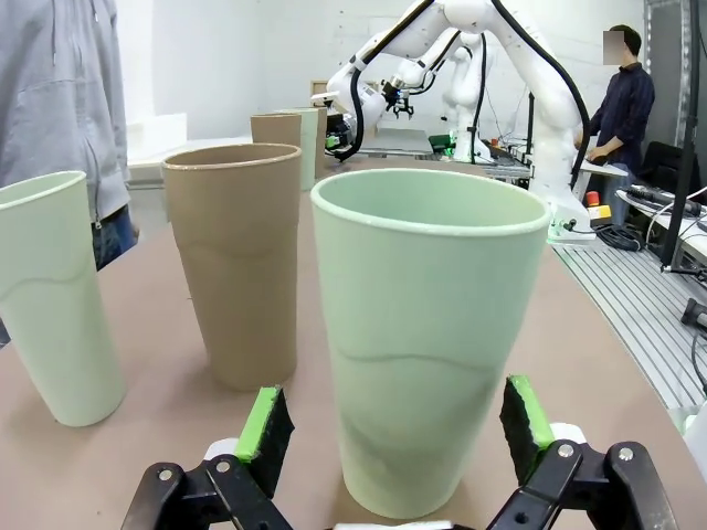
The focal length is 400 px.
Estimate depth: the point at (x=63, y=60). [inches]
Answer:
19.1 inches
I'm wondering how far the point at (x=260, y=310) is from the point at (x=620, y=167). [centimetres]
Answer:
249.3 centimetres
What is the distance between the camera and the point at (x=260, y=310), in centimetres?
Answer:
24.4 centimetres
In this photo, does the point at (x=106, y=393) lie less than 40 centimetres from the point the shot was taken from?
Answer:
Yes
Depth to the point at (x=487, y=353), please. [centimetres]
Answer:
12.8 centimetres
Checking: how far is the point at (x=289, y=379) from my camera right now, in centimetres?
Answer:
28.5 centimetres
